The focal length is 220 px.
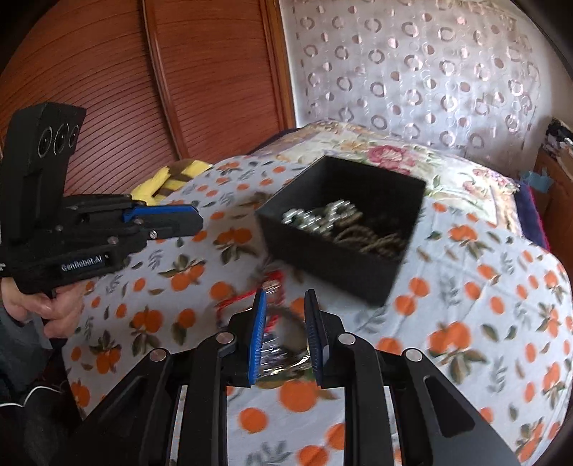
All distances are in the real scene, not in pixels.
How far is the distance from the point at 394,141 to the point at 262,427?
137.6 cm

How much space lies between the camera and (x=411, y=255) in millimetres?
199

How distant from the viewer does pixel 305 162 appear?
0.93 meters

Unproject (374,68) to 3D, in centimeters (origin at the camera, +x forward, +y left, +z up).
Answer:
(135.0, -76.6, 149.6)

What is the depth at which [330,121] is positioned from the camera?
1297 millimetres

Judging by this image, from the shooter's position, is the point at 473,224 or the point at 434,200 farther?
the point at 434,200

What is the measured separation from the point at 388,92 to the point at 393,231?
1949 mm

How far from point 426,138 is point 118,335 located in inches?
86.88

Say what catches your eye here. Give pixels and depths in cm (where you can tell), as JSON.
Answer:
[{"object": "shiny silver bangle", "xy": [283, 353]}, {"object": "black open box", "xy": [337, 258], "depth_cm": 16.0}]

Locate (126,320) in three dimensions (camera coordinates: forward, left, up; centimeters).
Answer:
(18.6, 17.5, -8.7)

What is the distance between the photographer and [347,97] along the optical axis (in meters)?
1.70

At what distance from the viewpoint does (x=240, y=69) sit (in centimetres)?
84.7

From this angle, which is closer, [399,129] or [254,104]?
[254,104]

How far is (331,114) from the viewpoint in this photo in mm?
1905

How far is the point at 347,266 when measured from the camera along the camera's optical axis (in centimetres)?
15.8

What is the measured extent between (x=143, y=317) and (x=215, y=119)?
968 mm

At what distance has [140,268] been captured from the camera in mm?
241

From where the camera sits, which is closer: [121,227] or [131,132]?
[121,227]
